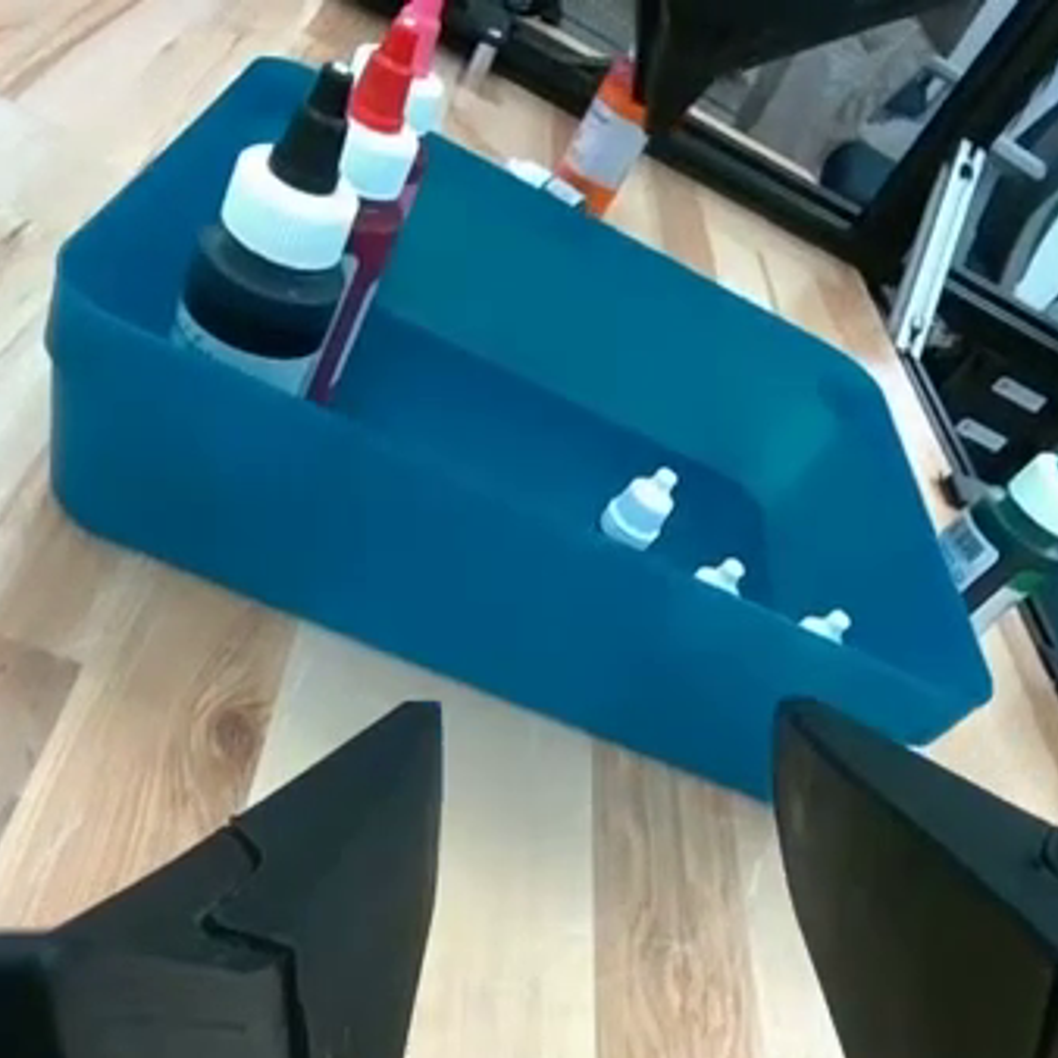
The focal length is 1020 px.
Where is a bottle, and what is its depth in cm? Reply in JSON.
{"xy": [261, 280], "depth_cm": 22.1}
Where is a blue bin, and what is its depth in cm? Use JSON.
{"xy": [561, 364], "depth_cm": 40.6}
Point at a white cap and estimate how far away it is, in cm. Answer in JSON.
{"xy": [289, 223], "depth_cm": 21.6}
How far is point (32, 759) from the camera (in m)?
0.209
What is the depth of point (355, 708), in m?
0.257
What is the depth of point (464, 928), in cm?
22.9
